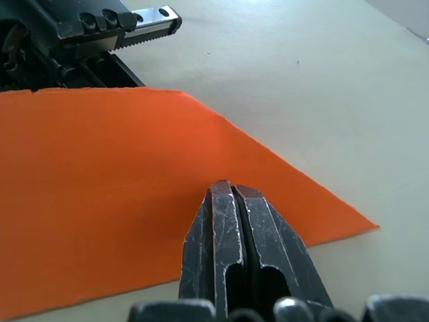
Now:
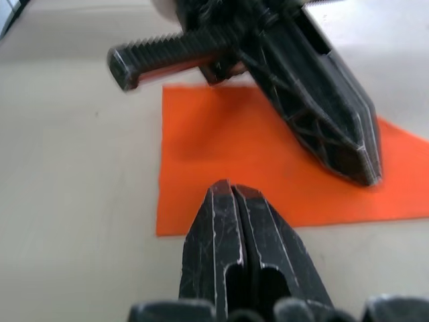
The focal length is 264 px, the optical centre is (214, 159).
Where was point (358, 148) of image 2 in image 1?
moved
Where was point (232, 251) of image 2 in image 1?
on the gripper
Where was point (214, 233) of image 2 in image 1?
on the gripper
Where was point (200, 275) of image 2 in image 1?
on the gripper
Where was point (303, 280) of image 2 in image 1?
on the gripper
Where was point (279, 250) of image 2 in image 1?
on the gripper
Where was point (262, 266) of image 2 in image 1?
on the gripper
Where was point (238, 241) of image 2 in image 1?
on the gripper
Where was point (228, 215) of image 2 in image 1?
on the gripper
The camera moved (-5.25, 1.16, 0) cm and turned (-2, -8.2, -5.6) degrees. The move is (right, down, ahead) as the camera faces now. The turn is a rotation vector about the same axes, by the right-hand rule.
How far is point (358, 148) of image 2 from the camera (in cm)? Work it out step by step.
Same point in image 1: it moved, so can't triangulate
Estimated depth: about 10.1 cm
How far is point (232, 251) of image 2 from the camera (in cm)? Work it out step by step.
Same point in image 1: it moves with the camera, so can't triangulate
Estimated depth: about 6.0 cm
